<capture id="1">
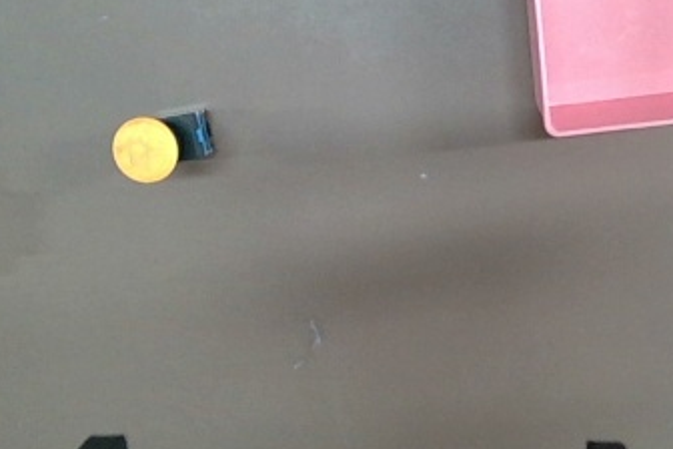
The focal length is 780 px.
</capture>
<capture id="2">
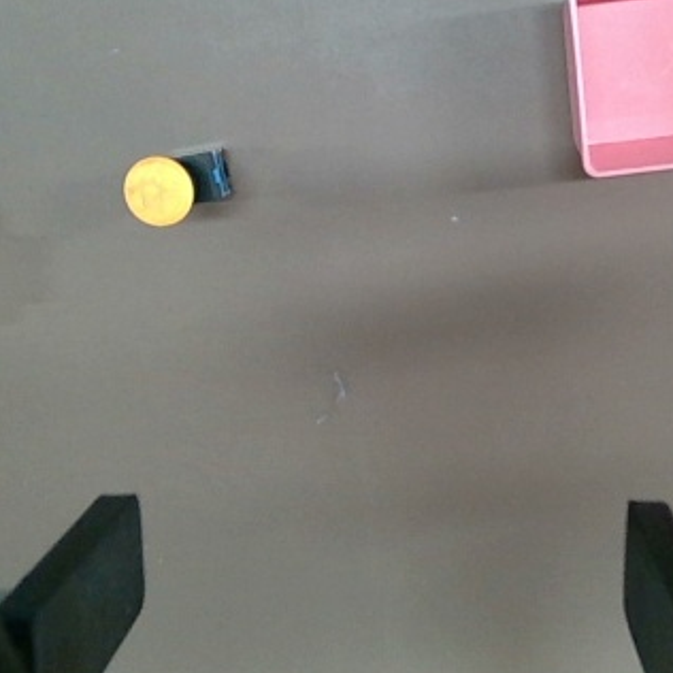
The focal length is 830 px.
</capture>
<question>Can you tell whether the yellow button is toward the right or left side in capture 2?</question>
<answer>Left.</answer>
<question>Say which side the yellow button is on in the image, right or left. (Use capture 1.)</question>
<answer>Left.</answer>
